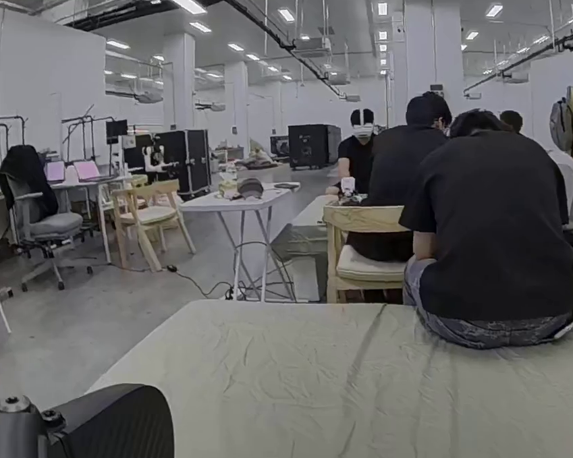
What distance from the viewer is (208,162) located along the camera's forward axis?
24.176 ft

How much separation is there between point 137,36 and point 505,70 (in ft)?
25.260

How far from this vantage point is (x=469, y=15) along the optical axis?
6377mm

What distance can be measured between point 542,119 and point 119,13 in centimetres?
733.8

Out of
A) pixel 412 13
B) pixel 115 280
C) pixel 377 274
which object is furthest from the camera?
pixel 412 13

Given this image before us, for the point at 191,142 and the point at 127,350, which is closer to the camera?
the point at 127,350

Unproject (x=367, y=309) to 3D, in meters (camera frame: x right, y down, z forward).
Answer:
(0.221, 0.229, 1.054)

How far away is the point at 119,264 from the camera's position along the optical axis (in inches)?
134.05

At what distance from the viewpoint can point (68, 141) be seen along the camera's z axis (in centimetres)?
478.3

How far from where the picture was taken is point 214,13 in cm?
711.1

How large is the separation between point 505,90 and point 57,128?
309.77 inches

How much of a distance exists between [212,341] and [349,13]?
7.748 meters

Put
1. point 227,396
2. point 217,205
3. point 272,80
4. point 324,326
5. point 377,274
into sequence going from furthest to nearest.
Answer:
point 272,80
point 217,205
point 377,274
point 324,326
point 227,396

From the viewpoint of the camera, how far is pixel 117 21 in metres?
6.395

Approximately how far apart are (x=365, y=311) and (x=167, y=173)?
586.8 centimetres

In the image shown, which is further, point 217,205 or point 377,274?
point 217,205

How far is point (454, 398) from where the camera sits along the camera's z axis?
2.041ft

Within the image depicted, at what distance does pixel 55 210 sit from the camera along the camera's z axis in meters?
3.161

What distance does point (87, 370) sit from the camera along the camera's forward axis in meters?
1.702

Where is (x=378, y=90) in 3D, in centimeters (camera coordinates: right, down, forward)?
(187.6, -295.1, 762.4)

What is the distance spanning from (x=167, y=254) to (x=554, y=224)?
337.8 centimetres

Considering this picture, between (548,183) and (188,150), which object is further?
(188,150)

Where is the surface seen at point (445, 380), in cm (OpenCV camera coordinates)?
(29.9, 30.9, 68.3)
